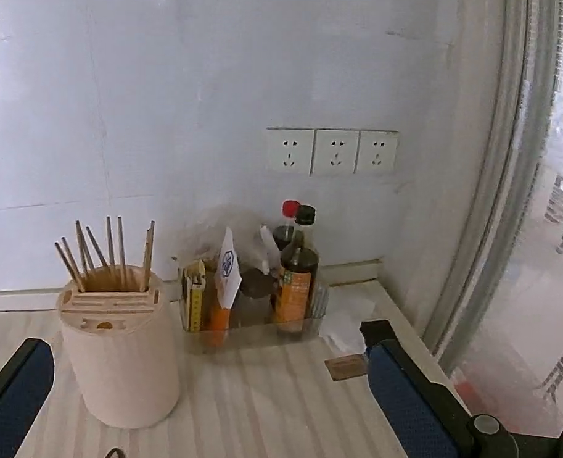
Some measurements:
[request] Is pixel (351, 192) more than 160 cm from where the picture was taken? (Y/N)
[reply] N
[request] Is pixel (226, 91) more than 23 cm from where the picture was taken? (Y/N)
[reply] Y
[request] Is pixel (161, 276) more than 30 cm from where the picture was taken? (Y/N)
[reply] Y
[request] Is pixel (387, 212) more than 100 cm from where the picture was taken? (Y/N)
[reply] N
